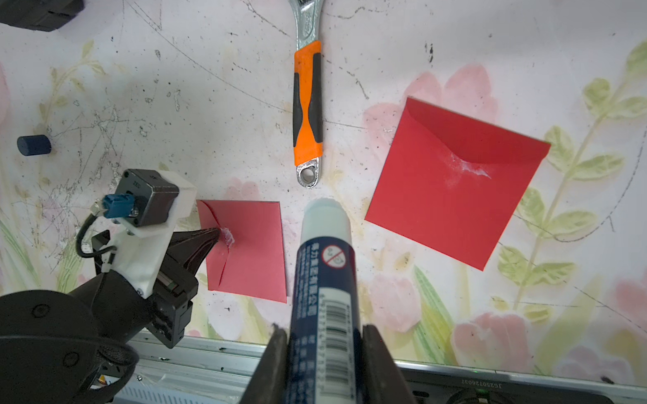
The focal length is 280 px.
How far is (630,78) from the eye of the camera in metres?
0.184

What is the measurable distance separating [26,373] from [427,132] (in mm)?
278

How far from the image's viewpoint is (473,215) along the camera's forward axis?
238 millimetres

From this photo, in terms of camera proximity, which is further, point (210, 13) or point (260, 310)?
point (260, 310)

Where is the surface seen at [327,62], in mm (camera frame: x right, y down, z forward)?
(3, -115, 240)

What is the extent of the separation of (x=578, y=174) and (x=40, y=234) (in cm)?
69.6

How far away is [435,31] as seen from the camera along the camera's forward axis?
0.685 ft

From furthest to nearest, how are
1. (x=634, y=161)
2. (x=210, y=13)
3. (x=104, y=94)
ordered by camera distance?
(x=104, y=94), (x=210, y=13), (x=634, y=161)

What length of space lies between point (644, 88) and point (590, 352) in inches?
7.76

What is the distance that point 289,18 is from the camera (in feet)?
0.782

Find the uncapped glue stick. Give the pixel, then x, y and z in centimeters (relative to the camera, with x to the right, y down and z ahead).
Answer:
(324,282), at (0.0, 2.5, 9.5)

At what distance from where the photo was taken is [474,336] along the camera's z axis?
0.269m

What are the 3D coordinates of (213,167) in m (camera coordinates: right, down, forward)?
(-0.123, -0.037, 0.307)

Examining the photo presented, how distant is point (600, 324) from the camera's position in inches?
9.19

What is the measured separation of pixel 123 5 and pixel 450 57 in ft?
1.107

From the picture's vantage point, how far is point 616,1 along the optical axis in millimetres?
175

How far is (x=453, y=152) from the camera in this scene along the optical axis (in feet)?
0.750

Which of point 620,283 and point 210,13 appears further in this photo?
point 210,13
